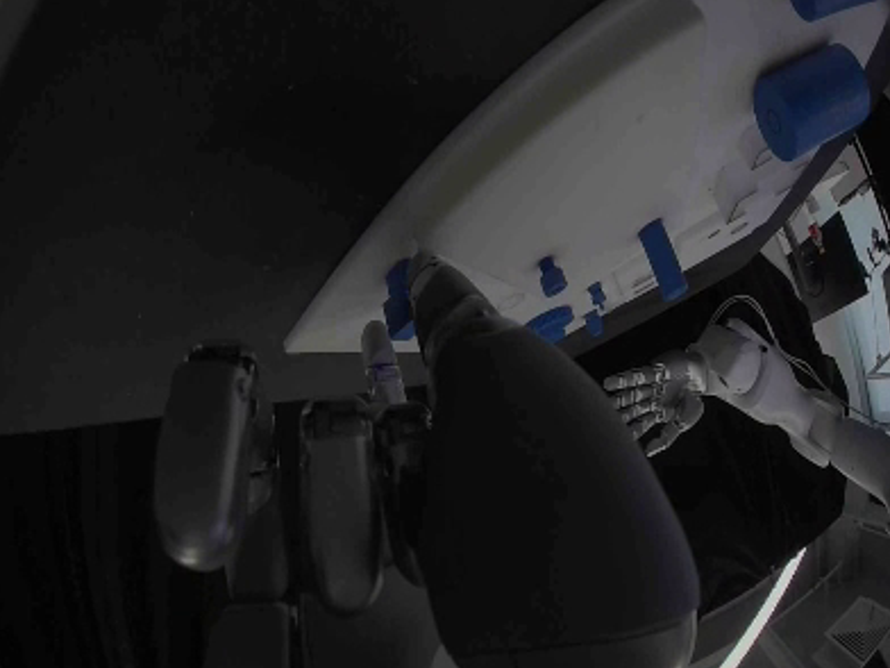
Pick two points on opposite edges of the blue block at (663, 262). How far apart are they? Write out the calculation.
Physical size ~ 3.8 cm
Edge pixels: (649, 225), (677, 297)
Size in the image = sqrt((677 - 649)**2 + (297 - 225)**2) = 77 px
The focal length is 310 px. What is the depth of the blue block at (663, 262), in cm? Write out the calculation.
Distance = focal length * physical size / size in the image = 310 * 3.8 / 77 = 15.3 cm
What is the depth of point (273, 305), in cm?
13.4
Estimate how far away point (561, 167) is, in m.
0.10
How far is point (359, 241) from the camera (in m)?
0.12
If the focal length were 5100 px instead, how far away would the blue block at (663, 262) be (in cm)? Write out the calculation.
Distance = focal length * physical size / size in the image = 5100 * 3.8 / 77 = 251.7 cm
